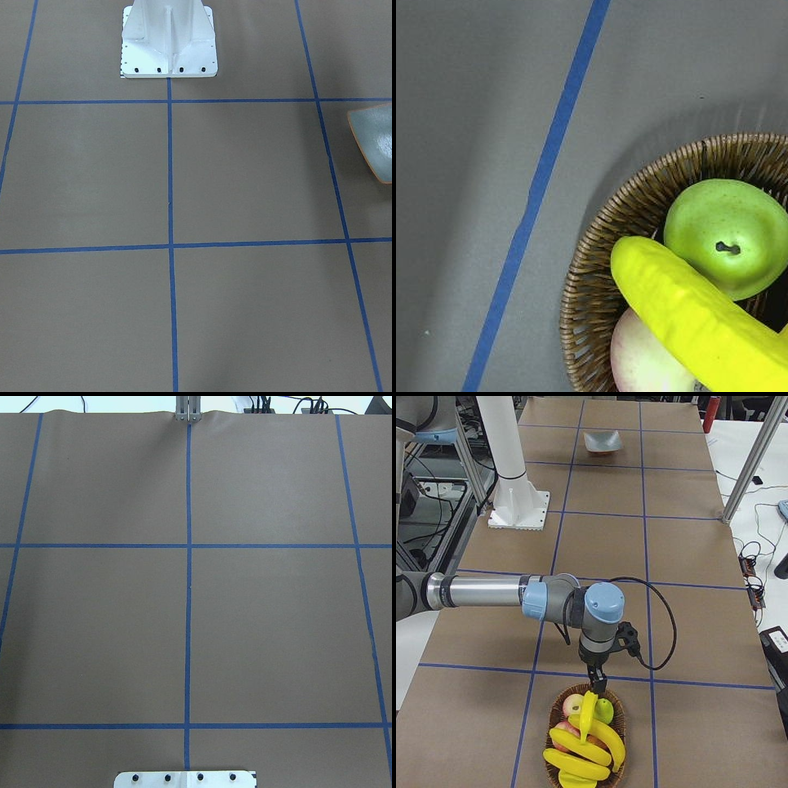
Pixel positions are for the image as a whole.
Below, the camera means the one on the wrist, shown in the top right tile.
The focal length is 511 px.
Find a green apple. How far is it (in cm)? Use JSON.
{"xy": [730, 237], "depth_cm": 27.6}
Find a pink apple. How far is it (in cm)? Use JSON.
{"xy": [658, 375], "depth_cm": 28.1}
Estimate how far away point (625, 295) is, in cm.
27.7
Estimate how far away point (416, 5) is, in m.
0.309
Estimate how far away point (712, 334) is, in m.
0.234
